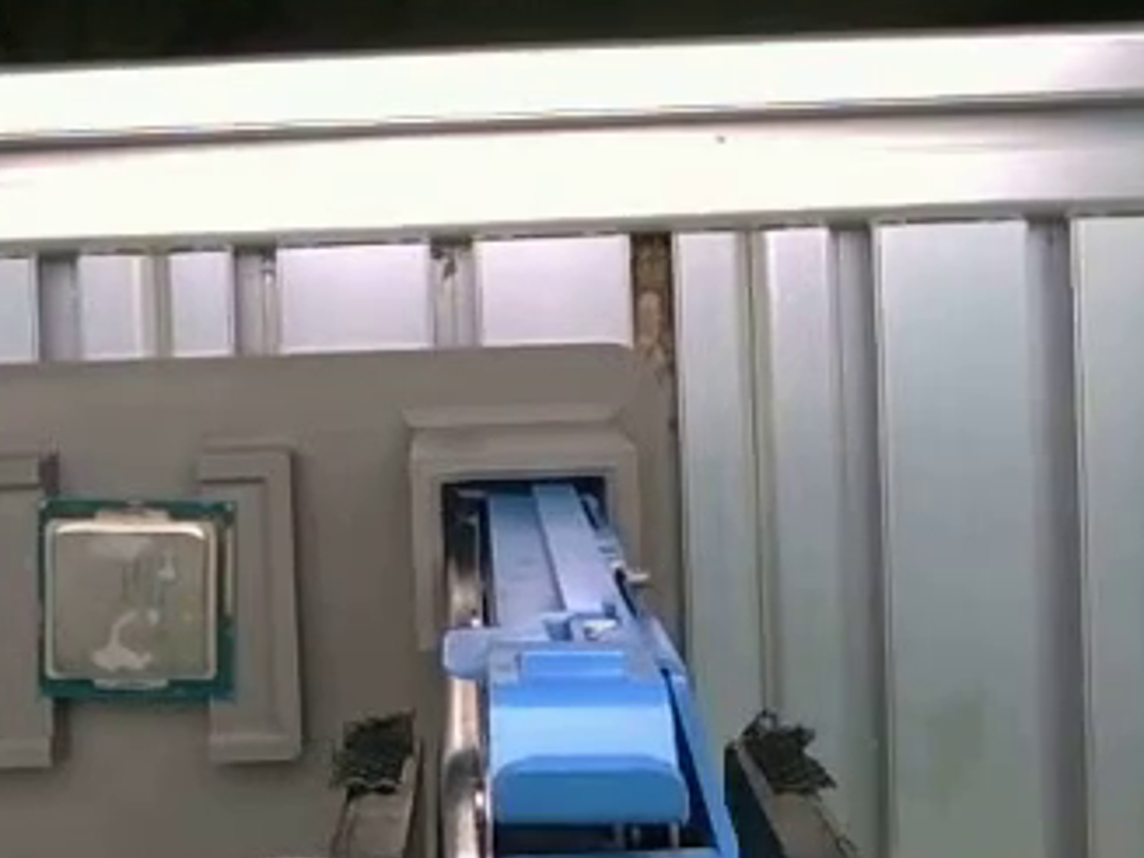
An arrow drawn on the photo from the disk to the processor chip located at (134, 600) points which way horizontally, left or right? left
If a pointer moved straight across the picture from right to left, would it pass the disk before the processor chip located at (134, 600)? yes
